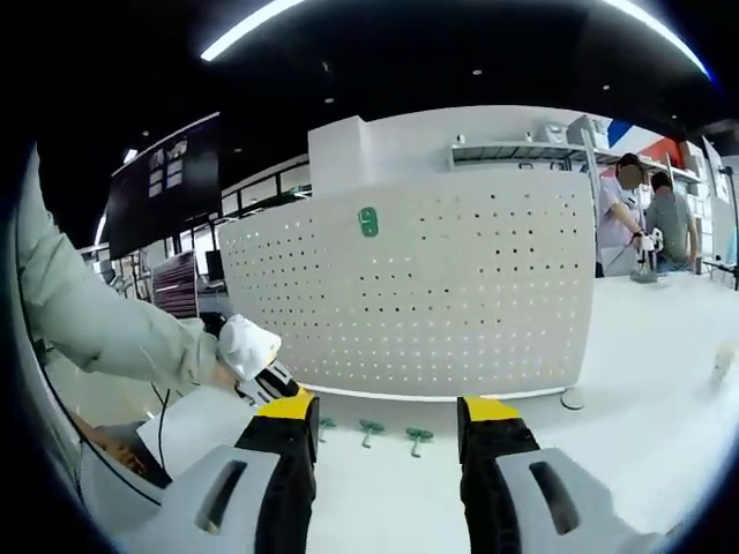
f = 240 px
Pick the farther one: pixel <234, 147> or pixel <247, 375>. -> pixel <234, 147>
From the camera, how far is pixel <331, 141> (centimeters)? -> 262.3 centimetres
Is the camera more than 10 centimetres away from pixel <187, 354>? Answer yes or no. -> yes
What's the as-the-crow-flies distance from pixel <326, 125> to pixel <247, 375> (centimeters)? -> 325.5 centimetres
